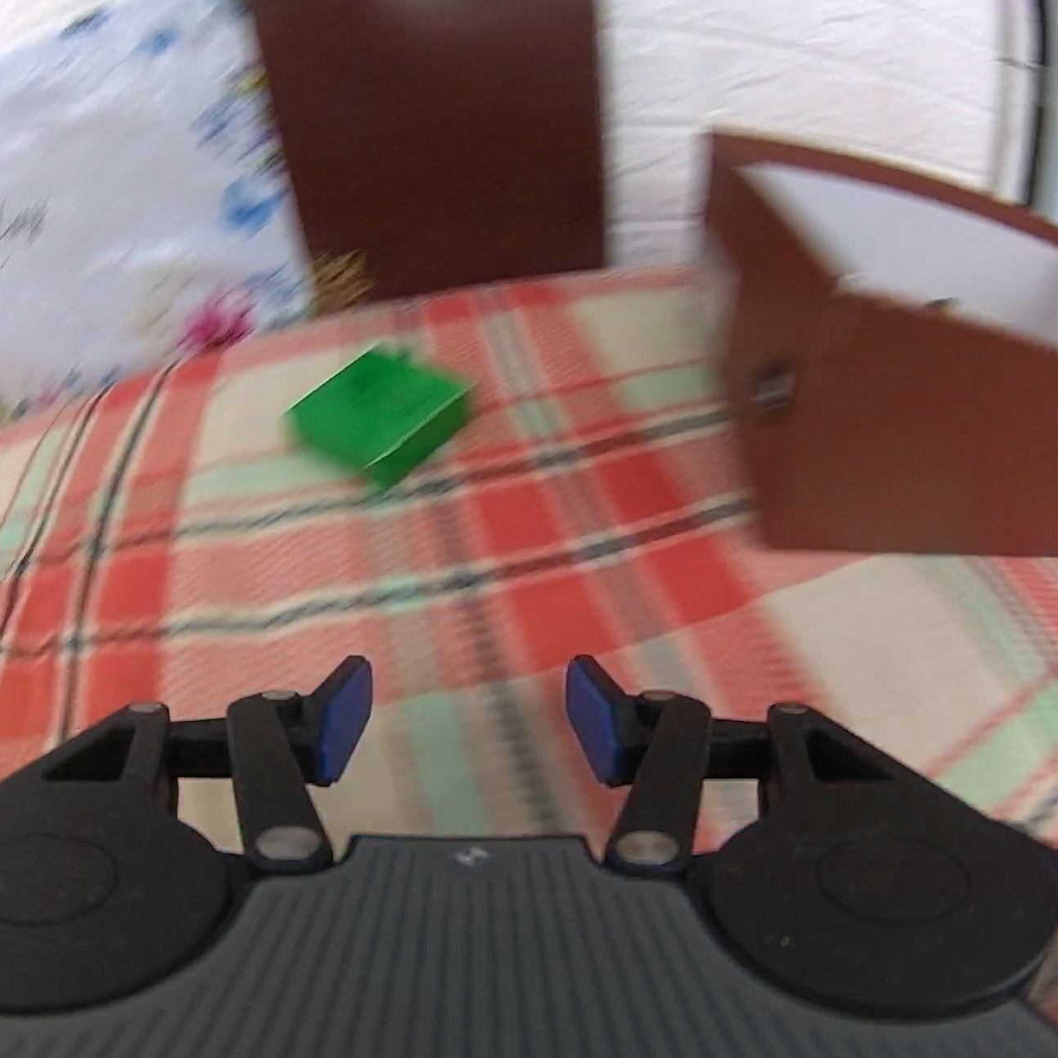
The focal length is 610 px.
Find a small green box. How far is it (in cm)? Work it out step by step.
Location: (380, 424)
Endpoints: (327, 459), (437, 368)
Span in the image = sqrt((437 - 327)^2 + (459 - 368)^2) = 143 px
True span: about 6.2 cm
Depth = focal length * true span / span in the image = 610 * 6.2 / 143 = 26.4 cm
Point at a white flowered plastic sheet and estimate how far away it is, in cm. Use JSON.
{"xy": [37, 245], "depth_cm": 28.3}
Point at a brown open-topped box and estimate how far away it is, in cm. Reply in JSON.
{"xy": [915, 391], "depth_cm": 13.5}
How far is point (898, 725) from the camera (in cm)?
14.6
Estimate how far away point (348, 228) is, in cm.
33.6
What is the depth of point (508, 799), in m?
0.151
